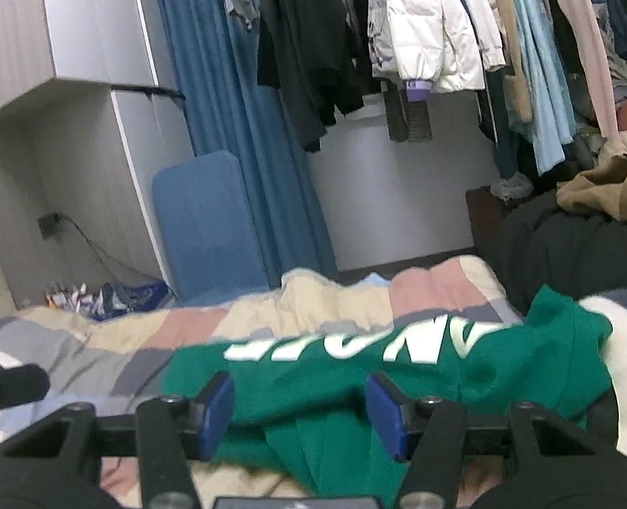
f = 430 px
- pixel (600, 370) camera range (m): 0.28
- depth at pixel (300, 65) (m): 1.36
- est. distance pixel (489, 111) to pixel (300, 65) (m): 0.71
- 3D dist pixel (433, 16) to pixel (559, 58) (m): 0.63
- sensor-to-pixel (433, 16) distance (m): 1.18
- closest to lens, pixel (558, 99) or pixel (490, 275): pixel (490, 275)
